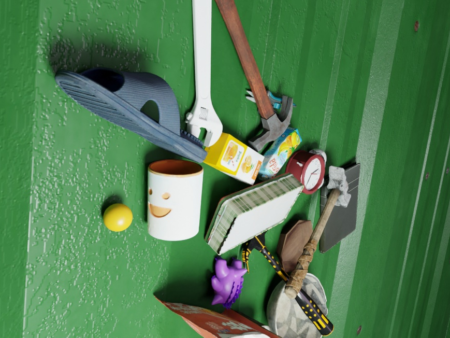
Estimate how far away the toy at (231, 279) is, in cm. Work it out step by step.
Endpoints: (224, 259), (225, 308)
Actual size ≈ 9.3 cm
Size in the image = √((225 - 224)² + (308 - 259)²) = 49 px
Focal length ≈ 480 px
Depth = focal length · actual size / size in the image = 480 · 9.3 / 49 = 91.1 cm
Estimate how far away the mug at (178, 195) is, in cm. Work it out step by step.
Endpoints: (175, 159), (175, 241)
Actual size ≈ 12.7 cm
Size in the image = 241 - 159 = 82 px
Depth = focal length · actual size / size in the image = 480 · 12.7 / 82 = 74.3 cm
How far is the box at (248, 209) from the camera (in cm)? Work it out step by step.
Endpoints: (205, 237), (303, 186)
Actual size ≈ 21.3 cm
Size in the image = √((303 - 205)² + (237 - 186)²) = 110 px
Depth = focal length · actual size / size in the image = 480 · 21.3 / 110 = 92.9 cm
